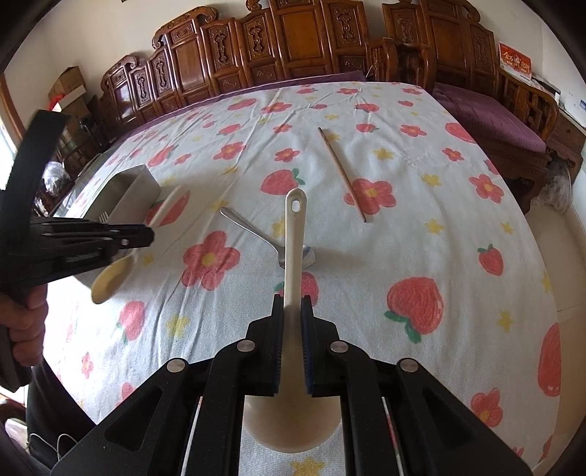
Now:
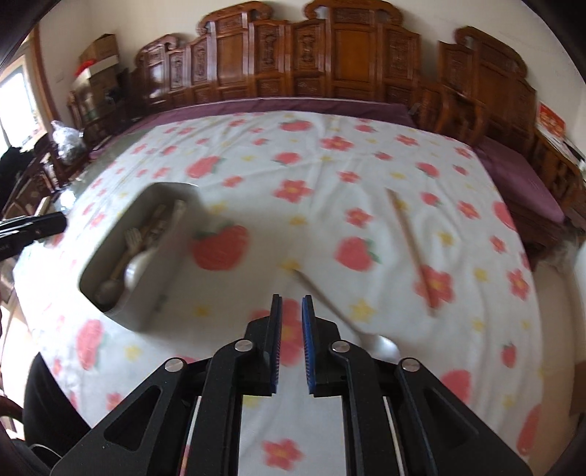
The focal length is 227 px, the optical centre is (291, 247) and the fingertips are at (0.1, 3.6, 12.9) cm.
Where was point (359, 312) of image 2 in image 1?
[280, 228]
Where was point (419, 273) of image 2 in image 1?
[349, 185]
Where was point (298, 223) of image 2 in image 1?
[231, 172]
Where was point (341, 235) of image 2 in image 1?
[268, 171]
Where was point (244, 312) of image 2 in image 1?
[180, 251]
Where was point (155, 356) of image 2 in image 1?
[113, 307]
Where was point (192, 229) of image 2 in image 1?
[146, 200]
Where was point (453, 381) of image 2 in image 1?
[411, 293]
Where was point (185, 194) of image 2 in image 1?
[139, 173]
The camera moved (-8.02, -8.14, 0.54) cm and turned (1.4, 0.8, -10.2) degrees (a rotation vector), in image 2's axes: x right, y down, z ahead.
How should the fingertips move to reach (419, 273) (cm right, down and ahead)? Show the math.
Same point in image 1: (349, 185)
Lens distortion: too large to triangulate
Estimated depth: about 23.8 cm
Right of the camera: about 15.3 cm
Down from the camera: about 3.1 cm
From the fingertips = (right, down, depth) - fingertips = (15.3, 3.1, 23.8) - (0.1, 3.6, 12.9) = (15.2, -0.5, 10.9) cm
If I closed now, would that point be between the fingertips? no
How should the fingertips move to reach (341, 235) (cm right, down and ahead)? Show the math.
Same point in image 1: (268, 171)
Lens distortion: small
With the camera's turn undone = (268, 171) rotated by (-1.4, -0.8, 10.2) degrees = (278, 174)
Shift in x = 278 - 341 = -63 px
Pixels from centre = 278 - 291 = -13 px
Depth = (focal length * move right - pixels from centre * move ahead) / shift = (227 * (-8.02) - (-13) * 0.54) / (-63) = (-1820.54 - (-7.02)) / (-63) = -1813.52 / (-63) = 28.8 cm
Right of the camera = (x - centre x) * depth / focal length = (341 - 291) * 28.8 / 227 = 6.3 cm
Down from the camera = (y - centre y) * depth / focal length = (235 - 247) * 28.8 / 227 = -1.5 cm
From the fingertips = (right, down, depth) - fingertips = (6.3, -1.5, 28.8) - (0.1, 3.6, 12.9) = (6.2, -5.1, 15.9) cm
If I closed now, would that point be between the fingertips? no
